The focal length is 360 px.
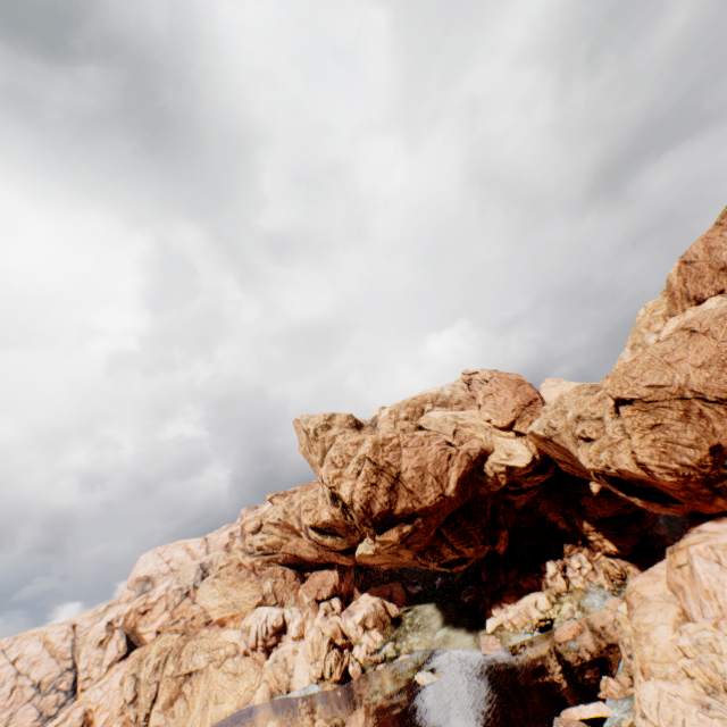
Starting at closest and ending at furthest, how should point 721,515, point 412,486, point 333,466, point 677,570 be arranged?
point 677,570, point 721,515, point 412,486, point 333,466

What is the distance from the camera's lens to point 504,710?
37250 millimetres

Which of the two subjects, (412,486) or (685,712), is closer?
(685,712)

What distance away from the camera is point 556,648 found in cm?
4612

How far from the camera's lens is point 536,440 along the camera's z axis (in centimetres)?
5494

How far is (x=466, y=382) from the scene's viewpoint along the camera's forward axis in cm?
7769

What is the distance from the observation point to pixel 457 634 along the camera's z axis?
60.6 m

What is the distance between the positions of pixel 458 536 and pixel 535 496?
20.8 meters

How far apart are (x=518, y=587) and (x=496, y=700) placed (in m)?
22.9

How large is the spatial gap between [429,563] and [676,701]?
40.1 m

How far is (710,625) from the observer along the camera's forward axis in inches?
976

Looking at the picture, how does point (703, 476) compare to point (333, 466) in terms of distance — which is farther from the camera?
point (333, 466)

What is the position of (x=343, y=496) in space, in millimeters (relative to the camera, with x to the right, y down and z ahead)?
(-2905, 19507, 53125)

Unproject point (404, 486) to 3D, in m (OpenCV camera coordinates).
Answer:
(5.95, 17.68, 52.16)

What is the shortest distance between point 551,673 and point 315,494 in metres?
48.1

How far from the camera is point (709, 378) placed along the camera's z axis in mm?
29453

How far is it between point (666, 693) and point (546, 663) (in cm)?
2646

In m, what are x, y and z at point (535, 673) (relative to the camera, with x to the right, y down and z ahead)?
(19.94, 35.87, 42.12)

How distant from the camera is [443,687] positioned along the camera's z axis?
46.8 metres

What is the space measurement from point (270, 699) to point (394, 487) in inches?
1981

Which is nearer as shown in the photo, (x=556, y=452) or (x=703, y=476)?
(x=703, y=476)

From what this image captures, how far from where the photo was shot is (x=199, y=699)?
2761 inches

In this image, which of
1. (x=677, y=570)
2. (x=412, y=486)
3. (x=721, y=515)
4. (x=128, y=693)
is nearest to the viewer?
(x=677, y=570)
